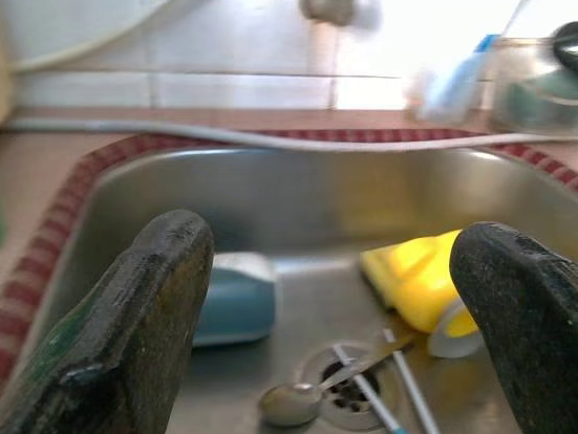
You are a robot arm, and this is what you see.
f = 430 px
Q: How far is pixel column 435, row 91 from me, looking through this camera?
A: 422 millimetres
Q: How far is the spoon located at column 301, row 398 from me, looking through this camera?
A: 340 millimetres
Q: How far is pixel column 351, row 311 from me, looking through this camera?
A: 426 millimetres
Q: How far is pixel column 1, row 154 from me, looking through this camera?
A: 319 millimetres
Q: How far is pixel column 413, row 166 from me, looking through this camera?
A: 419 millimetres
Q: How far is pixel column 211, row 352 from me, looking through this camera?
A: 374 millimetres
